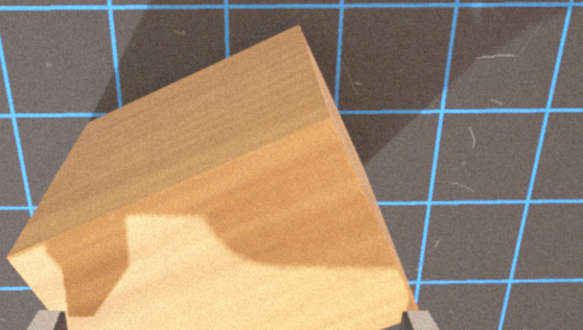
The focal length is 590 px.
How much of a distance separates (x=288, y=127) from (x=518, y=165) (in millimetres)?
134

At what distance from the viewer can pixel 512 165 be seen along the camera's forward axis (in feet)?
0.77

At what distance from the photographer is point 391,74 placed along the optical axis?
0.21m

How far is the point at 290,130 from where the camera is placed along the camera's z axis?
0.434 feet

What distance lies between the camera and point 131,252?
14.1 cm

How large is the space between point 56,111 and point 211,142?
0.09 metres

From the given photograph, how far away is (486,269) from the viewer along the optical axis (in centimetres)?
25.7

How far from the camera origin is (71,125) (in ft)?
0.70

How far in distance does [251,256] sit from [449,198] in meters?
0.12

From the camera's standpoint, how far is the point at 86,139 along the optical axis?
195 millimetres

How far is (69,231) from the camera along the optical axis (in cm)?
13.8

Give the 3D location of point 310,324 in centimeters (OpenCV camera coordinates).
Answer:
(0.5, 4.1, 15.5)

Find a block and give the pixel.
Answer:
(215, 228)

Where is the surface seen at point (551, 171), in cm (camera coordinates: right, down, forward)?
(10.1, 0.2, 23.6)
